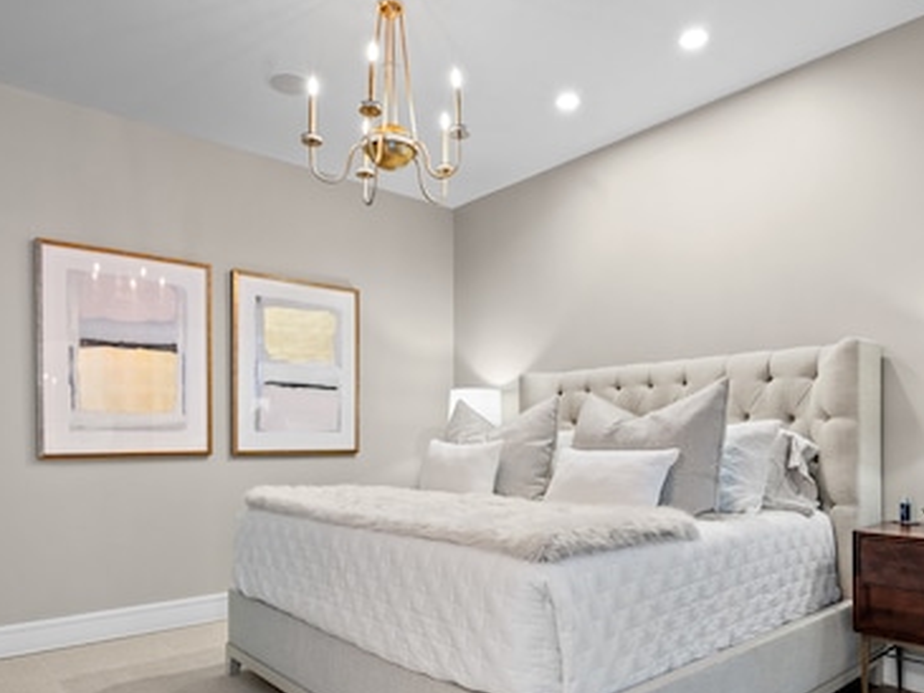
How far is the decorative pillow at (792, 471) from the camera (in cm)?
307.8
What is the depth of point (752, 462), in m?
2.90
